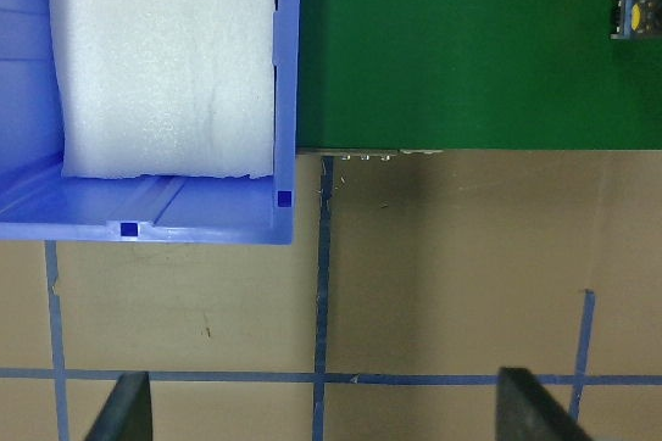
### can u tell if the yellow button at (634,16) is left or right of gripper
right

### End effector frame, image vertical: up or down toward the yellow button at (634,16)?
up

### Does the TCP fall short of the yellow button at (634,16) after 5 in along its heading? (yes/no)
yes

